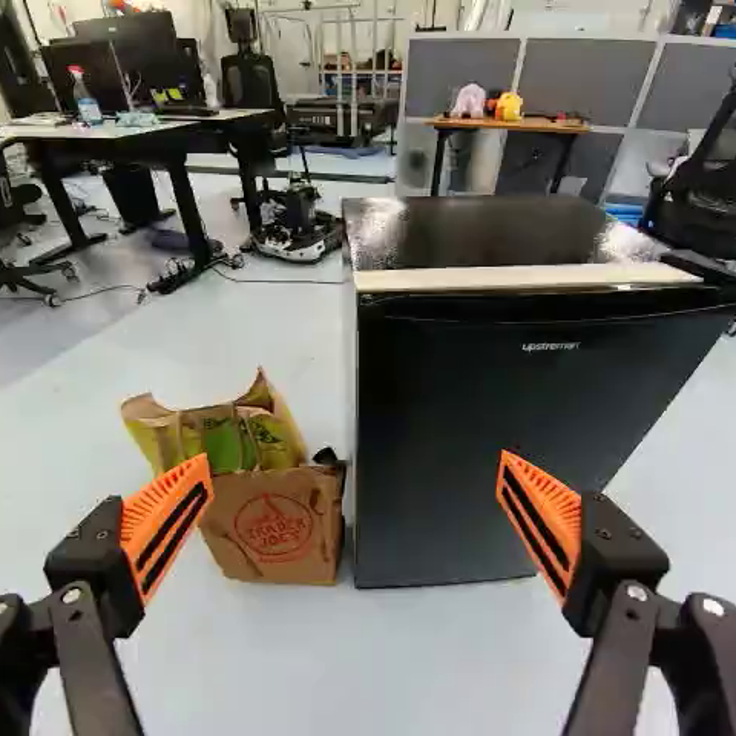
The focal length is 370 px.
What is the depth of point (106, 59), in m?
1.71
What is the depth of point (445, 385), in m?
0.47
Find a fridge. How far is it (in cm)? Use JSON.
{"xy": [528, 325], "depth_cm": 41.7}
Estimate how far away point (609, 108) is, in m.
2.49
